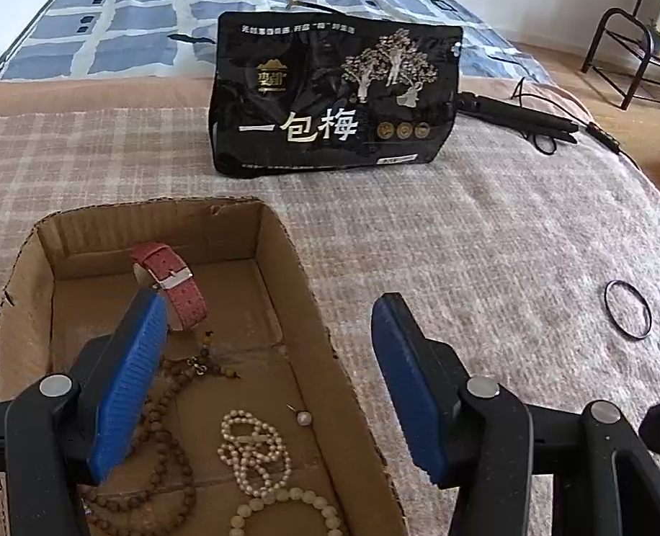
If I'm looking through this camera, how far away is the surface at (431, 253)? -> 37.5 cm
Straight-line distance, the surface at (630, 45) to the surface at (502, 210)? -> 183.6 cm
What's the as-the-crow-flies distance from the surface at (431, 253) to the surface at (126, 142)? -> 30.7 cm
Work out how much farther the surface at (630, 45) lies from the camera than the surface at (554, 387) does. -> 118.0 cm
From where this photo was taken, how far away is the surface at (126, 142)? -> 39.2 cm
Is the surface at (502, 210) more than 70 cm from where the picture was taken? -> nope
